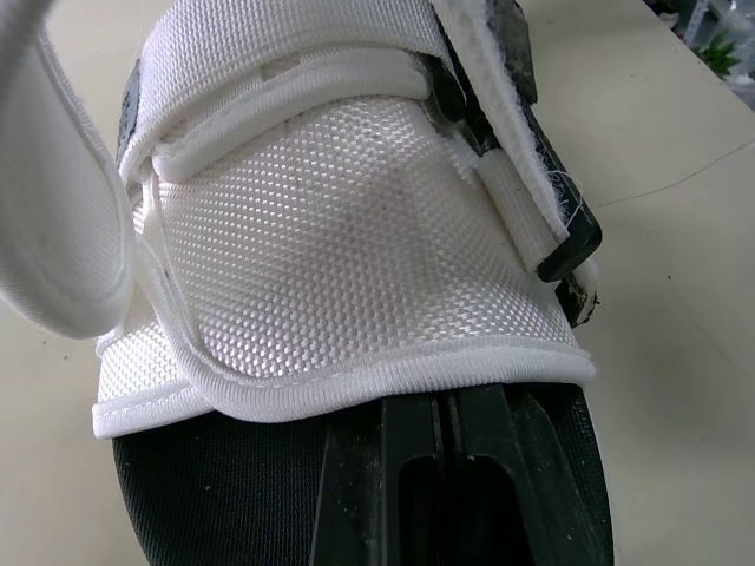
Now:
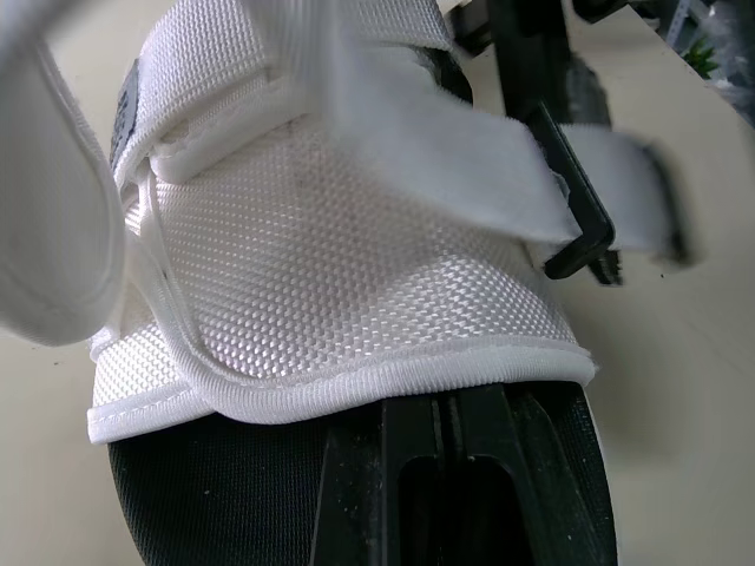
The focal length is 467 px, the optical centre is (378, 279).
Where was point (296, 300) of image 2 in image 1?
[293, 300]
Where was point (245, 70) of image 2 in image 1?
[241, 69]
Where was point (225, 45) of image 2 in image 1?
[221, 44]
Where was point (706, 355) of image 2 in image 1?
[710, 356]
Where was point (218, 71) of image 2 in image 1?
[214, 70]
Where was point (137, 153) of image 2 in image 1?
[138, 153]
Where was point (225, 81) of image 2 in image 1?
[221, 81]
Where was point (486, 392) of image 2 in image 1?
on the gripper
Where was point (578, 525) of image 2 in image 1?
on the gripper
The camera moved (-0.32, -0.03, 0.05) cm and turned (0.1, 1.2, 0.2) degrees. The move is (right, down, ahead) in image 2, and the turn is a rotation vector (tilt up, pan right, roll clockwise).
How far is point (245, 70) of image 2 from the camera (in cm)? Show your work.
Match in image 1: (241, 69)
Lens distortion: small
Corrected for the turn = (241, 69) rotated by (-0.1, -1.2, -0.2) degrees = (230, 69)
Parallax in x = 230 − 245 = -15 px
Pixels from centre = 230 − 378 = -148 px
Depth = (focal length × move right − pixels from centre × move ahead) / parallax = (467 × (-0.32) − (-148) × 0.05) / (-15) = (-149.44 − (-7.4)) / (-15) = -142.04 / (-15) = 9.5 cm
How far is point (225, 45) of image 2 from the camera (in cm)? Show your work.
Match in image 1: (221, 44)
Lens distortion: small
Corrected for the turn = (221, 44) rotated by (-0.1, -1.2, -0.2) degrees = (209, 44)
Parallax in x = 209 − 225 = -16 px
Pixels from centre = 209 − 378 = -169 px
Depth = (focal length × move right − pixels from centre × move ahead) / parallax = (467 × (-0.32) − (-169) × 0.05) / (-16) = (-149.44 − (-8.45)) / (-16) = -140.99 / (-16) = 8.8 cm
